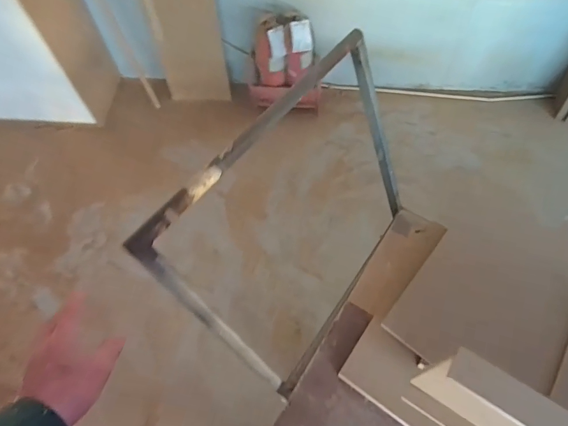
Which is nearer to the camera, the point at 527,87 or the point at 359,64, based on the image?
the point at 359,64

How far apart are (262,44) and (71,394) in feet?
5.754

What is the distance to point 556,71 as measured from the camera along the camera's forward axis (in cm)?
197.9

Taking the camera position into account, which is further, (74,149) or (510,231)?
(74,149)

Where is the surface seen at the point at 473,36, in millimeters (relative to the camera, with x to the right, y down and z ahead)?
(1089, -1012, 1993)

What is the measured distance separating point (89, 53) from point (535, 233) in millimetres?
2548

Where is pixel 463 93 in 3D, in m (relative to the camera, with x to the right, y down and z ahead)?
(1.138, -0.755, 2.198)

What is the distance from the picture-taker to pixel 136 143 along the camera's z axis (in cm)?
214.8

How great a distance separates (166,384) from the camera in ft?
4.437

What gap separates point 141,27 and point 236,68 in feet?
1.733

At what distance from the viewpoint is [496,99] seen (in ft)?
7.163

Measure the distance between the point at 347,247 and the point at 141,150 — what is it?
4.324 ft

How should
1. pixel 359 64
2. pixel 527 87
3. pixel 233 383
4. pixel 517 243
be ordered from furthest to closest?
pixel 527 87 > pixel 517 243 > pixel 233 383 > pixel 359 64

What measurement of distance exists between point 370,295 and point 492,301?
1282mm

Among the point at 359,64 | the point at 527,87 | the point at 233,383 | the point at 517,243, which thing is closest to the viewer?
the point at 359,64

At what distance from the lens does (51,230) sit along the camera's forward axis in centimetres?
178.6

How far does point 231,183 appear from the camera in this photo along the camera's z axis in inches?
76.19

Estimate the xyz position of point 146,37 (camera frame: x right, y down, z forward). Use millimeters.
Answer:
(-749, -964, 2078)

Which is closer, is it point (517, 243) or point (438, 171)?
point (517, 243)

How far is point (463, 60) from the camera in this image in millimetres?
2086

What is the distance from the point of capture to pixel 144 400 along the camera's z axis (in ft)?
4.378

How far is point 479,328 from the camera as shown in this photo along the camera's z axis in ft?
6.392

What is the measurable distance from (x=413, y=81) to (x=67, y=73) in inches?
75.20
